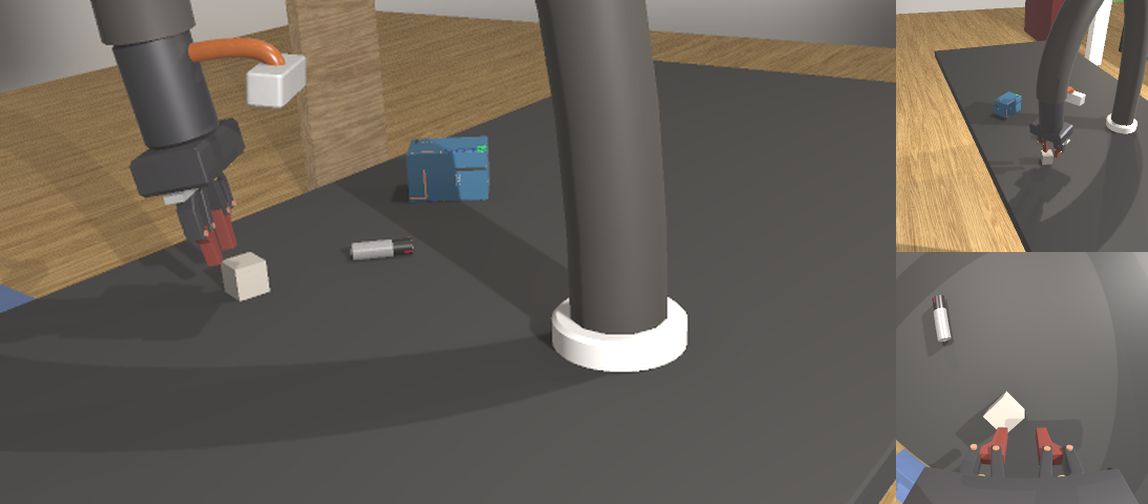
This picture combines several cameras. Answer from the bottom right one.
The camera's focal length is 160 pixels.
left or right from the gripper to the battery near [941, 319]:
left
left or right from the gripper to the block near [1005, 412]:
left
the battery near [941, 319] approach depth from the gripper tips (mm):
41
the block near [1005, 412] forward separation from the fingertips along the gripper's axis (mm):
14
